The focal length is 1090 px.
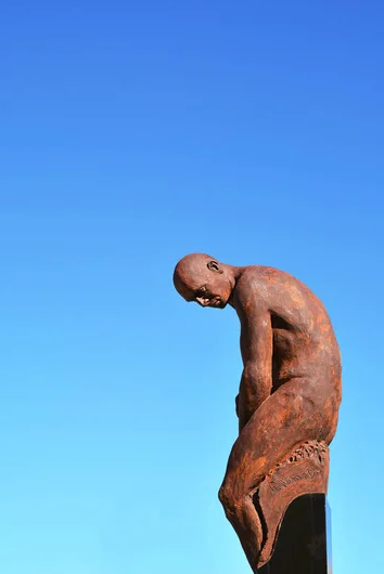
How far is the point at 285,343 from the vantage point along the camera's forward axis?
9869mm

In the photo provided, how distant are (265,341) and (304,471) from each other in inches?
47.6

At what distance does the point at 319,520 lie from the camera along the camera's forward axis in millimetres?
9363

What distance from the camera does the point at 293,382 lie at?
977cm

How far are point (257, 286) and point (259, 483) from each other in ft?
5.80

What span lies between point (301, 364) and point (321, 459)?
2.92ft

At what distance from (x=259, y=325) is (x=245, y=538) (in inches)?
74.4

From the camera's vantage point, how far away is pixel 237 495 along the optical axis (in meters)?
9.55

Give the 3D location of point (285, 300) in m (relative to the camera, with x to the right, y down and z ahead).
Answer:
(0.85, 0.12, 9.91)

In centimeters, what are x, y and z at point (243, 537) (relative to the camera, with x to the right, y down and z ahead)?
(46, 222, 960)

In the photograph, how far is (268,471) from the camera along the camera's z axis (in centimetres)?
960

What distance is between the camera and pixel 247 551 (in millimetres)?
9588

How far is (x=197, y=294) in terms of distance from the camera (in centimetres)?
1028

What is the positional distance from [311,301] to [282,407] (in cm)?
110

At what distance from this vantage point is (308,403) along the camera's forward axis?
9716 millimetres

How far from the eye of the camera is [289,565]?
9251 millimetres

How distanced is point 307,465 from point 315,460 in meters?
0.09

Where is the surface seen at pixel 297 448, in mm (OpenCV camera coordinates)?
(947, 1452, 9735)
